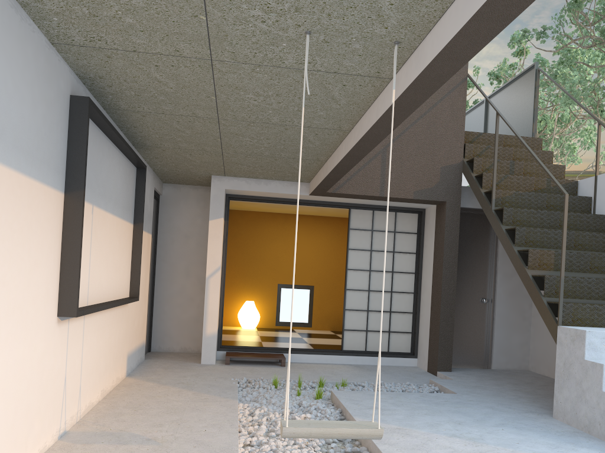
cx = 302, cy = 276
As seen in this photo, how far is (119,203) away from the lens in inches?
170

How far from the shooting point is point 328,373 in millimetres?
5887

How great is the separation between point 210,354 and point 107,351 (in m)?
1.88

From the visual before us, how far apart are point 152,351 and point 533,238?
468cm

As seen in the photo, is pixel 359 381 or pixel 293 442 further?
pixel 359 381

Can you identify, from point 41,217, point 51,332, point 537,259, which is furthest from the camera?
point 537,259

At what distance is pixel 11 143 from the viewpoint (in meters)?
2.28

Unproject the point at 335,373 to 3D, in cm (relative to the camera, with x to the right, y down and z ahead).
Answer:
(37, 110, 587)

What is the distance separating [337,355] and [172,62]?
14.7 ft

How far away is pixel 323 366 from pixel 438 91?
3510 millimetres

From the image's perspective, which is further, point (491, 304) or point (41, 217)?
point (491, 304)

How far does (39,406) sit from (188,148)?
2.74 m

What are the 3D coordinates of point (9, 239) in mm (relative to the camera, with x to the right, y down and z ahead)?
(-1302, -160, 2314)

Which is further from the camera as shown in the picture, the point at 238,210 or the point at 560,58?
the point at 238,210

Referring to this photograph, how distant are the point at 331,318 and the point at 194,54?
278 inches

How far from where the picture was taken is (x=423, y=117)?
6.02m

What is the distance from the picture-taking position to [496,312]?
647cm

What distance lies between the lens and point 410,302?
22.4ft

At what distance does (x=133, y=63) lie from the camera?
288 centimetres

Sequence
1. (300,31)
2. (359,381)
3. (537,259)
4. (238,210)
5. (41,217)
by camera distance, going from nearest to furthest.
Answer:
(300,31), (41,217), (537,259), (359,381), (238,210)

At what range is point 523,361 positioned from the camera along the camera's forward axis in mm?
6512

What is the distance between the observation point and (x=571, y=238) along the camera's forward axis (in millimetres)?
4953

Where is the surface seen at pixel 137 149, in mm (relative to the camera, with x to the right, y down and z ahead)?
(-1555, -1195, 4929)
